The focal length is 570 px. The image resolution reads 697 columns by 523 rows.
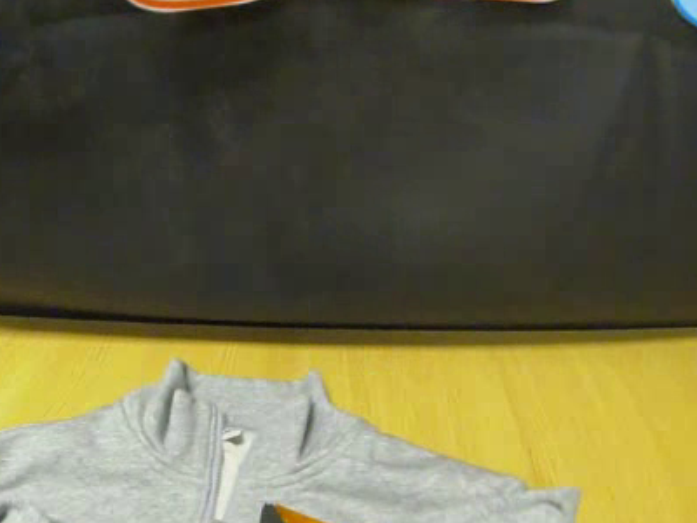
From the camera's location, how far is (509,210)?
0.487 meters

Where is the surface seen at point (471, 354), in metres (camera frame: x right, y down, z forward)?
(0.124, 0.096, 0.530)

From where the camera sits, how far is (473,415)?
451 millimetres

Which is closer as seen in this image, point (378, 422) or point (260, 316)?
point (378, 422)

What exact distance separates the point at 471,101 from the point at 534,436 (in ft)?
0.984

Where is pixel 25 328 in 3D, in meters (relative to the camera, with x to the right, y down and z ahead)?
(-0.349, 0.084, 0.533)

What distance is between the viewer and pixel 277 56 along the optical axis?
1.341ft

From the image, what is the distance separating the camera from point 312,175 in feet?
1.512

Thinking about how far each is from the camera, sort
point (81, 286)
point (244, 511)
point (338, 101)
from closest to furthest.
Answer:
point (244, 511)
point (338, 101)
point (81, 286)

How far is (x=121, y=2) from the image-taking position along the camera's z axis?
0.362 meters

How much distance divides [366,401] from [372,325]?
10.6cm

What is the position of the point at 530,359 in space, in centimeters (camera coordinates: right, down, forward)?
(18.5, 10.0, 52.2)

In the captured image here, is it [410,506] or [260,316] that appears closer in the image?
[410,506]

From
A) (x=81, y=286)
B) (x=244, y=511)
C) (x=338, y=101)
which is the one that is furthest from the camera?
(x=81, y=286)

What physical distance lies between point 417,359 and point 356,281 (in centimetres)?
10.2

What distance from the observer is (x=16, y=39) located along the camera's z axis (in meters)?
0.356

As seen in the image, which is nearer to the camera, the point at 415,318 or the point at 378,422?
the point at 378,422

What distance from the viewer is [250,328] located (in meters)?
0.562

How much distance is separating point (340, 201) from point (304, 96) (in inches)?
4.05

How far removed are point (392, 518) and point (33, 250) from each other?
1.342 ft

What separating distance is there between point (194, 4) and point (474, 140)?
25.2cm

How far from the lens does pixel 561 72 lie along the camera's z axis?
17.19 inches

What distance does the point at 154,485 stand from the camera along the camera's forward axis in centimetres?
34.7
